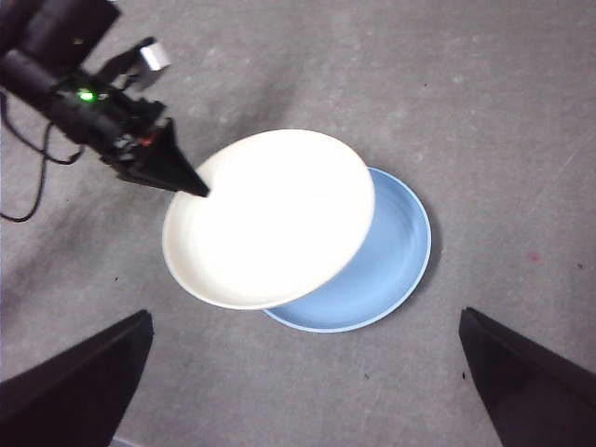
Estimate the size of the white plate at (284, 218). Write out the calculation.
Real span ≈ 19.3 cm
Edges: (170, 268), (367, 170)
Span in pixels = √((367 − 170)² + (268 − 170)²) = 220 px
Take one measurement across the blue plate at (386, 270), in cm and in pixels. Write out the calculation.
Real span ≈ 17.2 cm
Edges: (315, 332), (415, 196)
Span in pixels = √((415 − 315)² + (332 − 196)²) = 169 px
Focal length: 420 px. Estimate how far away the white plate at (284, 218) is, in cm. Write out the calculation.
Distance = focal length × real span / span in pixels = 420 × 19.3 / 220 = 36.8 cm
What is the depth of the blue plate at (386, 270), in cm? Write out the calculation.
Distance = focal length × real span / span in pixels = 420 × 17.2 / 169 = 42.7 cm
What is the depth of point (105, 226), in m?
0.547
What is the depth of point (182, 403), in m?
0.399
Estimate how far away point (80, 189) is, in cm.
59.8
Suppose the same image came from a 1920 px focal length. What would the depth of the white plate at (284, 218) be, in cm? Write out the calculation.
Distance = focal length × real span / span in pixels = 1920 × 19.3 / 220 = 168.4 cm
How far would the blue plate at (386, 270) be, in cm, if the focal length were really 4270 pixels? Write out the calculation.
Distance = focal length × real span / span in pixels = 4270 × 17.2 / 169 = 434.6 cm
